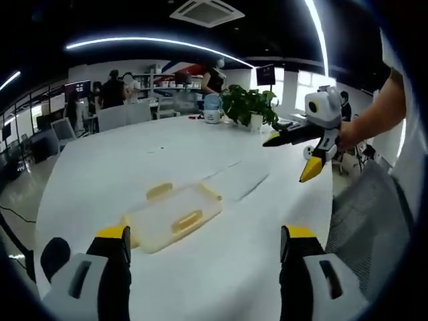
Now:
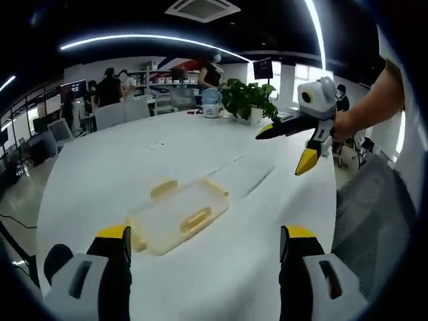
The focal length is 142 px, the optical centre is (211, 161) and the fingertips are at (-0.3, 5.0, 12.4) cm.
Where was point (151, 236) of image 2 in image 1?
[145, 235]
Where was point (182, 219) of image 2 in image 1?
[174, 220]
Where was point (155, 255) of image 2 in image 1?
[146, 253]
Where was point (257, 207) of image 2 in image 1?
[250, 211]
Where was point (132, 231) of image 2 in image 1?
[131, 231]
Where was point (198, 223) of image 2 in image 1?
[189, 224]
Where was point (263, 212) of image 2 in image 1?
[256, 217]
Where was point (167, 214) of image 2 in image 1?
[161, 215]
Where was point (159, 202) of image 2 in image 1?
[154, 204]
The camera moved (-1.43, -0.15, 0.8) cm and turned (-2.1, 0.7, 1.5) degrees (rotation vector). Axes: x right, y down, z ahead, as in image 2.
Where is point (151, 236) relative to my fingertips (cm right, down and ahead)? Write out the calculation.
In image 1: (145, 235)
Lens distortion: too large to triangulate
Estimated depth ≈ 19.0 cm
Right of the camera ≈ -9.4 cm
Down from the camera ≈ 11.9 cm
Offset = (right, down, depth) − fingertips = (-9.4, 11.9, 19.0) − (-0.3, 5.0, 12.4) = (-9.1, 6.9, 6.6) cm
If I closed now, would that point be between the fingertips? no
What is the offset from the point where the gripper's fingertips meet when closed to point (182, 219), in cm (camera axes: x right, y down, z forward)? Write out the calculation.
In image 1: (174, 220)
Lens distortion: small
With the camera's turn undone = (174, 220) rotated by (2.1, -0.7, -1.5) degrees = (174, 215)
Disparity in x = 174 − 182 = -8 px, too small to triangulate
Estimated depth ≈ 22.8 cm
Right of the camera ≈ -4.9 cm
Down from the camera ≈ 10.0 cm
Offset = (right, down, depth) − fingertips = (-4.9, 10.0, 22.8) − (-0.3, 5.0, 12.4) = (-4.6, 5.0, 10.4) cm
If I closed now, would that point be between the fingertips? no
